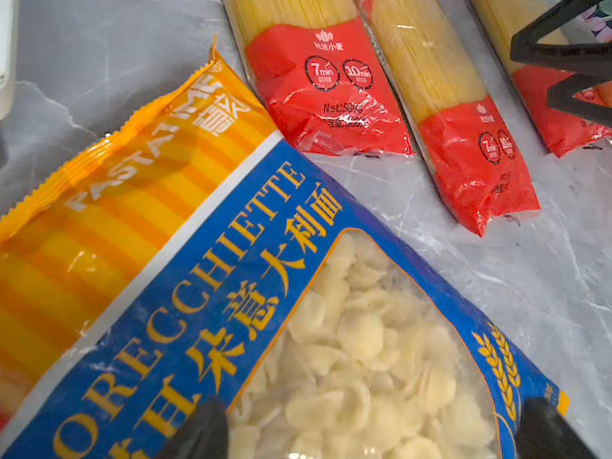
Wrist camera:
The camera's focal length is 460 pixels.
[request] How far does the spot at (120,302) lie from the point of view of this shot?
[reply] 6.4 inches
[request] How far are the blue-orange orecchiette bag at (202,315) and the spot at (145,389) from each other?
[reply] 1.0 inches
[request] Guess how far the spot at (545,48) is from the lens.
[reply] 8.8 inches
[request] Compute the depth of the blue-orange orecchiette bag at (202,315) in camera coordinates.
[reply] 6.5 inches
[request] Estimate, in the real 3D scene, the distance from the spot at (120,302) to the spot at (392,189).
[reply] 6.6 inches
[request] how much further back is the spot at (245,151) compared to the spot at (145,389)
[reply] 1.7 inches
